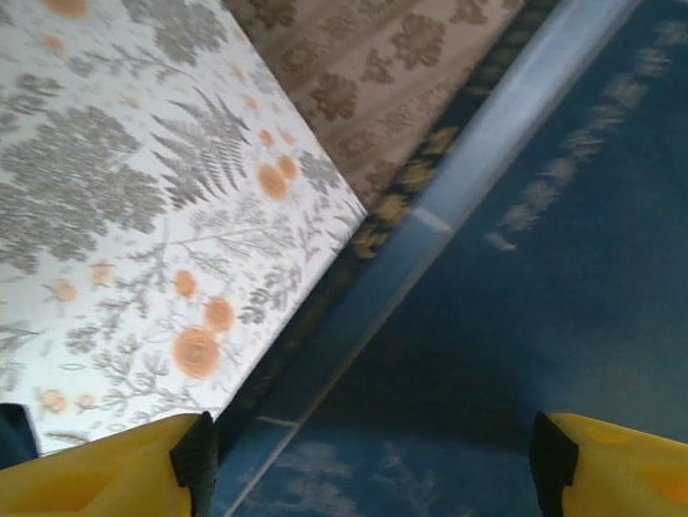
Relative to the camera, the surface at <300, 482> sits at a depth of 10 centimetres.
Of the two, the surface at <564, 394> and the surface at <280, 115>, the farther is the surface at <280, 115>.
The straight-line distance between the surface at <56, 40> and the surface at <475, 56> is 44 centimetres.
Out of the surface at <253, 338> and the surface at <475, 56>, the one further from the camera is the surface at <475, 56>.
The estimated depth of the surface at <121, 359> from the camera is 33 centimetres.
